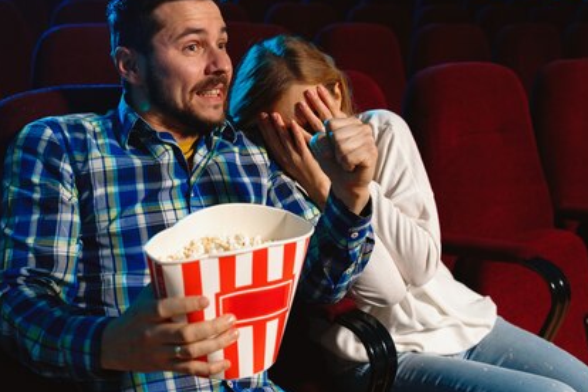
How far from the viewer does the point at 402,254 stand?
4.99 ft

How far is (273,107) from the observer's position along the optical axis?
1549 millimetres

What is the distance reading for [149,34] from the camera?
53.9 inches

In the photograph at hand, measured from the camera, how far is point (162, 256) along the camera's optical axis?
96 cm

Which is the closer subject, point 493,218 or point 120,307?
point 120,307

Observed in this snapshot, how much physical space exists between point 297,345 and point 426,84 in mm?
784

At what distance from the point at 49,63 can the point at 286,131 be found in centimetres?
91

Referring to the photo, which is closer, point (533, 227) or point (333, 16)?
point (533, 227)

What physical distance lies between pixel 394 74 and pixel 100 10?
3.59 ft

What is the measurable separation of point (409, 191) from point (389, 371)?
1.08 feet

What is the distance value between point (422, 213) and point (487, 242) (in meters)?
0.33

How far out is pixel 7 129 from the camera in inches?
56.0

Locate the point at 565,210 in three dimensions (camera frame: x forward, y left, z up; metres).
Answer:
(2.33, -0.69, -0.04)

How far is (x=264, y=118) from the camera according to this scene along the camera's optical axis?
1.50 m

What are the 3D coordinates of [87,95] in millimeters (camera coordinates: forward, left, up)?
(1568, 362, 176)

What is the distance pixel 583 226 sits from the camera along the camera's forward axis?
2.42 m

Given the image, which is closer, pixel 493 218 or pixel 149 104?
pixel 149 104

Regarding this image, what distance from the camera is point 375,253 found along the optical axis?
57.6 inches

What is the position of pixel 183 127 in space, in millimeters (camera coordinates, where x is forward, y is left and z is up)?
(1402, 172, 108)

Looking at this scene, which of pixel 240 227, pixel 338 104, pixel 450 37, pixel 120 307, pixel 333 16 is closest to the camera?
pixel 240 227

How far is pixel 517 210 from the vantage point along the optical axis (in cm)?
227

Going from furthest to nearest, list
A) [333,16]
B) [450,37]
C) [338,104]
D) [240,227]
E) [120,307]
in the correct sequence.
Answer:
1. [333,16]
2. [450,37]
3. [338,104]
4. [120,307]
5. [240,227]

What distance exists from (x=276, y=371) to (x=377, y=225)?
339 mm
